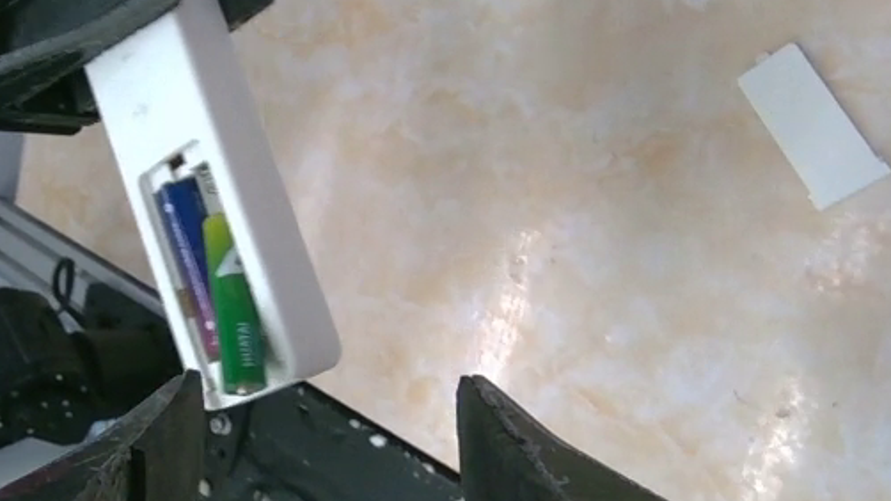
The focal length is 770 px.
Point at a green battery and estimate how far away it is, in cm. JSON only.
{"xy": [242, 349], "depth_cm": 17.6}
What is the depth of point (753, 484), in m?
0.305
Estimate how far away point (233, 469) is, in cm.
49.9
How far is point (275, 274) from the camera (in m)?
0.179
